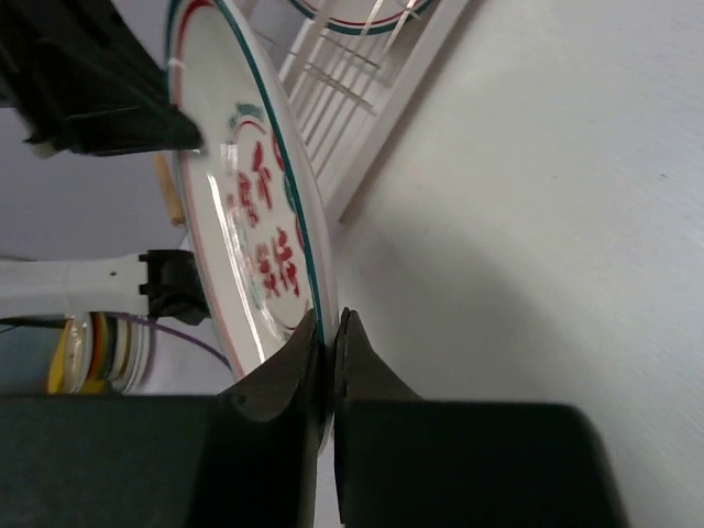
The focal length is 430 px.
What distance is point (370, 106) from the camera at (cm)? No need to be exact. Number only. 49
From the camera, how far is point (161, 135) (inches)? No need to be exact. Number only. 10
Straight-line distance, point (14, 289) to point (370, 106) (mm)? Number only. 446
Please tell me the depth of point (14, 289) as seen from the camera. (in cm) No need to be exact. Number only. 47
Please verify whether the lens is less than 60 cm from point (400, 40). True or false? True
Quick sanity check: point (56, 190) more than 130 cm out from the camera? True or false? False
